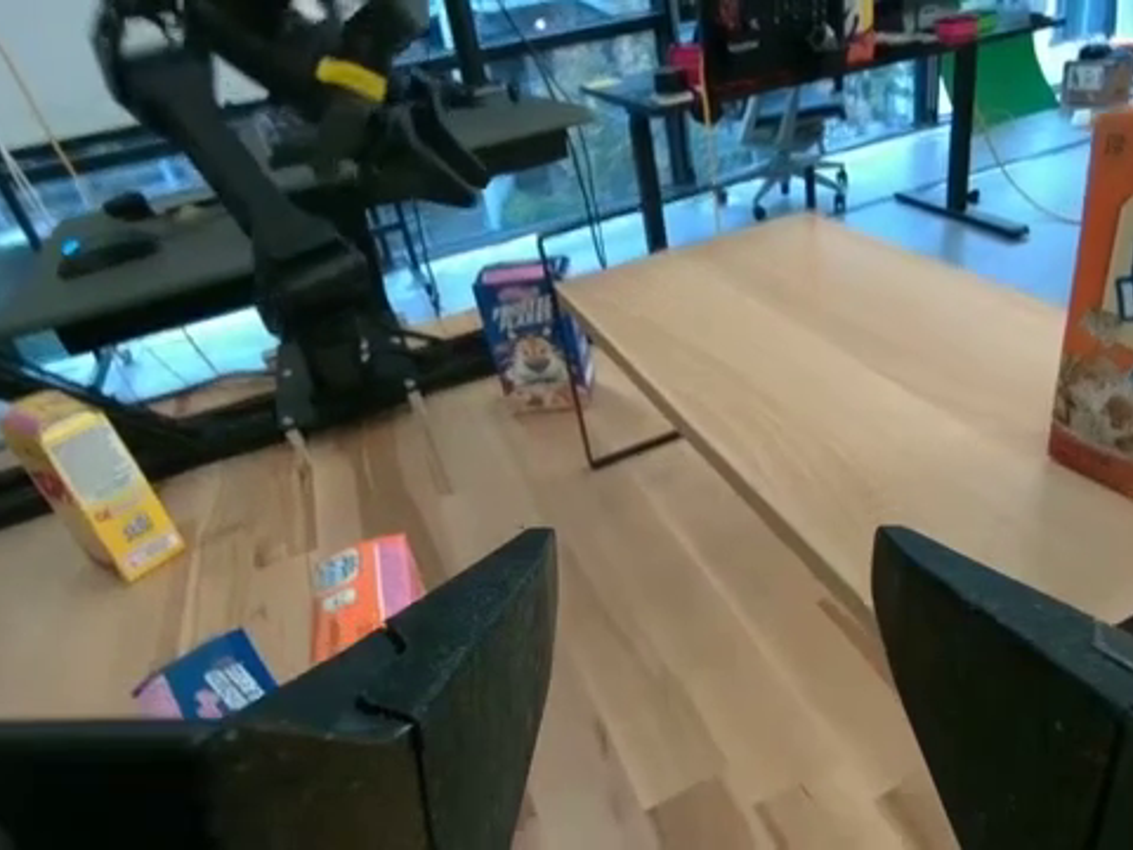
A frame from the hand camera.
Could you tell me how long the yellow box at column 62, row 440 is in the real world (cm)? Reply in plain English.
Based on the photo, the length of the yellow box at column 62, row 440 is estimated at 13.9 cm.
